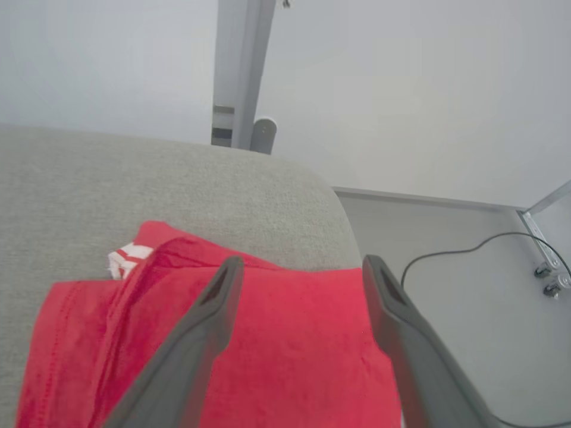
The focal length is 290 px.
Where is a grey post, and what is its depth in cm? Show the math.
Position in the image: (238, 71)
Opposite edges: (214, 71), (262, 74)
Apparent span = sqrt((262 - 214)^2 + (74 - 71)^2) = 48 px
Actual span: about 7.2 cm
Depth = focal length * actual span / apparent span = 290 * 7.2 / 48 = 43.5 cm
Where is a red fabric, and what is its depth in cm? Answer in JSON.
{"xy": [301, 351], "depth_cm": 20.1}
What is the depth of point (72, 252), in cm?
22.9
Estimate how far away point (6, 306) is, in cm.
19.2
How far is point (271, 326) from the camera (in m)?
0.203
